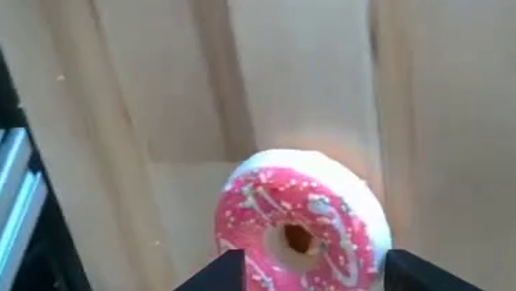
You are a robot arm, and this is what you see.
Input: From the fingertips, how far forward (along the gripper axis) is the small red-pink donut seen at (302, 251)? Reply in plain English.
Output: 1.1 centimetres.
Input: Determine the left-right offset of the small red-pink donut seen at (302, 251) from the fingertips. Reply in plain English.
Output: Probably 0.5 centimetres left.
